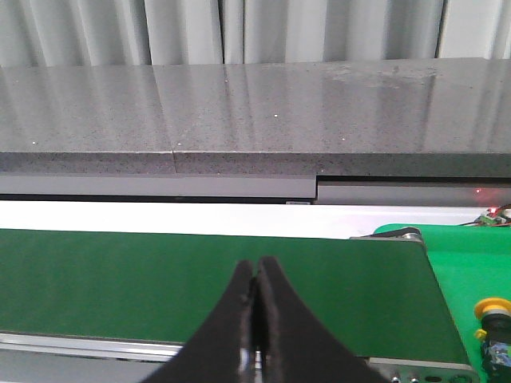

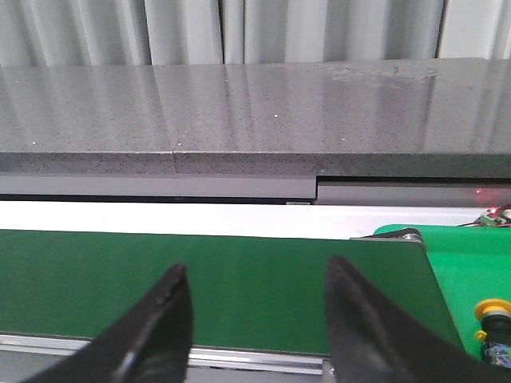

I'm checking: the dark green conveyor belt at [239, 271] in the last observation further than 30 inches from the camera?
no
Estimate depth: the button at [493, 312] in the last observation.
15.1 inches
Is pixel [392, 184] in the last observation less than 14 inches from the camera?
no
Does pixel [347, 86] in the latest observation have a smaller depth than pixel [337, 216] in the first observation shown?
no
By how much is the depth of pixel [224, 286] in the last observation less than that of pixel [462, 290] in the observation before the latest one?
2.7 inches
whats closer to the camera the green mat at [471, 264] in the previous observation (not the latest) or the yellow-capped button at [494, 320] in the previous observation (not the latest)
the yellow-capped button
